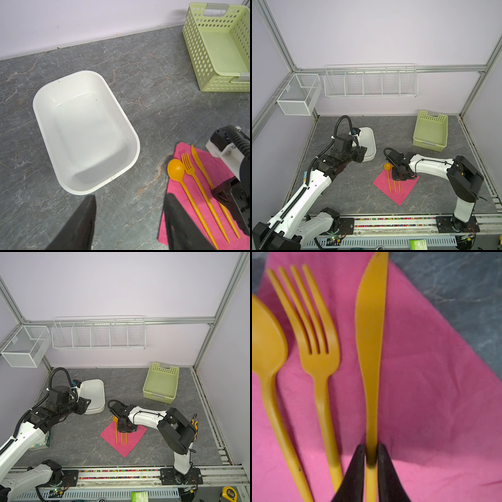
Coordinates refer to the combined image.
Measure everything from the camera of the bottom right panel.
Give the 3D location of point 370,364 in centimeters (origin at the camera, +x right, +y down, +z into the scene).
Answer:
(-0.4, -0.6, 7.3)

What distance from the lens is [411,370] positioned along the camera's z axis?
0.08 metres

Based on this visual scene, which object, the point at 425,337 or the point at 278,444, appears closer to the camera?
the point at 425,337

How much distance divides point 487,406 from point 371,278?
8.8cm

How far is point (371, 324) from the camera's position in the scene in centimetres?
6.7

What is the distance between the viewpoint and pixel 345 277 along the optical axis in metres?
0.06

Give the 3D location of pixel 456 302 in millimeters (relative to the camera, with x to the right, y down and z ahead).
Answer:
(38, -34, 68)

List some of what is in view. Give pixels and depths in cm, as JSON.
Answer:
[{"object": "napkin", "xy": [438, 392], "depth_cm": 8.1}, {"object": "knife", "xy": [369, 328], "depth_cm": 6.7}]

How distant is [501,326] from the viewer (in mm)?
71

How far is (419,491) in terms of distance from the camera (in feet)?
0.36

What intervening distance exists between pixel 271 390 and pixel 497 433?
5.33 inches

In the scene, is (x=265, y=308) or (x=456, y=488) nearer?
(x=265, y=308)

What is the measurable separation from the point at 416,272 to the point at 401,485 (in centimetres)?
9.0

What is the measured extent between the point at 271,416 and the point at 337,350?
0.194ft

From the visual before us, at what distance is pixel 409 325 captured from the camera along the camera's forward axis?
6.9 cm

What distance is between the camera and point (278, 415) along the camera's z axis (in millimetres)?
87

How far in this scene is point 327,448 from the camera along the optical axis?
0.09m
